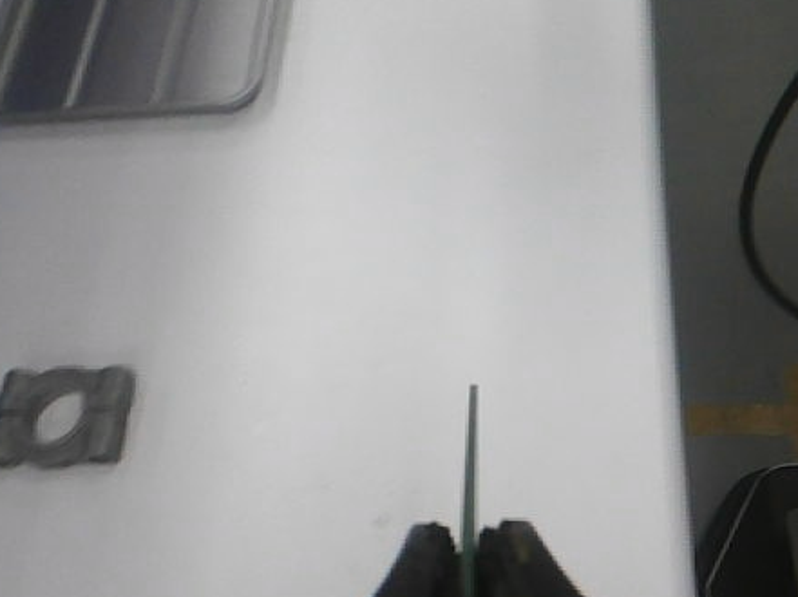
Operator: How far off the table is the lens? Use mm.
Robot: 319 millimeters
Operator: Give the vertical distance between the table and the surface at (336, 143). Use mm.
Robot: 0 millimeters
